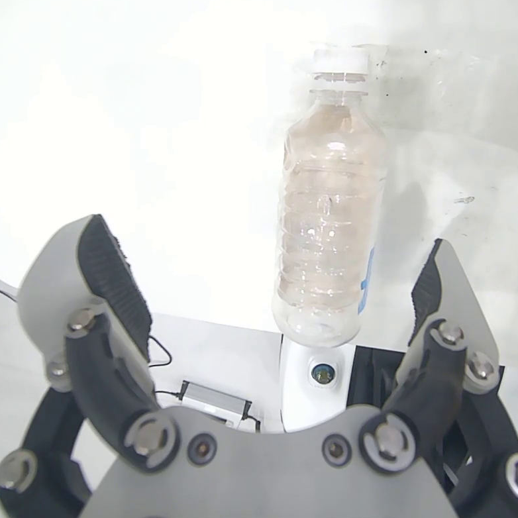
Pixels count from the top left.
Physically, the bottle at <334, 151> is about 18 cm in length.
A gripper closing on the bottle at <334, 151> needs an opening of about 6 cm.
